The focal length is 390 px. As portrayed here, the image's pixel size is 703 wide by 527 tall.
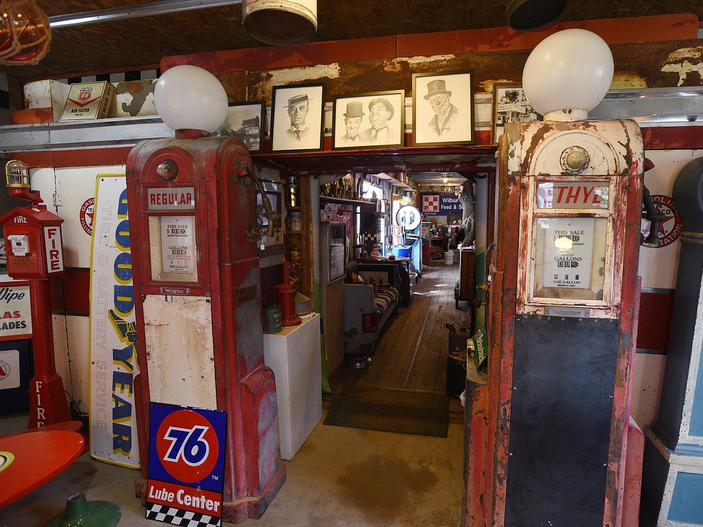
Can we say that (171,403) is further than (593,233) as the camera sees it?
Yes

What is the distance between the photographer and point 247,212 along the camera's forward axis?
2.47 m

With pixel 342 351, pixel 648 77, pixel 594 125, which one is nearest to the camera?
pixel 594 125

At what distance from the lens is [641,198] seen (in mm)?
1684

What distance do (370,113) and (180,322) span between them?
71.2 inches

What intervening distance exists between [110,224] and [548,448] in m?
3.17

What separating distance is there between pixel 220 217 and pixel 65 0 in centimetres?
183

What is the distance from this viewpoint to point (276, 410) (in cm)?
268

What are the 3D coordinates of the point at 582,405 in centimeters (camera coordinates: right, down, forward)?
(106, 66, 177)

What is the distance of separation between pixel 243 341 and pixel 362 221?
18.5 ft

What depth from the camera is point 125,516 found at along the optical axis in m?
2.42

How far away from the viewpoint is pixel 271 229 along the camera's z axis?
2.50 meters

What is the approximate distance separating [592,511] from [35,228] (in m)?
3.88

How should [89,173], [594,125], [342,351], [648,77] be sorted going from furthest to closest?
[342,351]
[89,173]
[648,77]
[594,125]

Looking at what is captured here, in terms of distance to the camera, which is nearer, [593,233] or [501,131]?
[593,233]

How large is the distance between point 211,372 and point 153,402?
18.3 inches

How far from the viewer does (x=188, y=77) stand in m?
2.25

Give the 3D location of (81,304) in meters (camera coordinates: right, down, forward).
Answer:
(-2.29, 0.35, 3.33)

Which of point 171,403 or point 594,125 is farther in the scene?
point 171,403

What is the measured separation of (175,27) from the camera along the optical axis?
113 inches

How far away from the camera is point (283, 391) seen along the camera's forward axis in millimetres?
2950

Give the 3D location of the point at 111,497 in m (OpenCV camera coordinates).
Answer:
(-1.59, 1.55, 2.60)

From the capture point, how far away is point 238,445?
7.69 feet
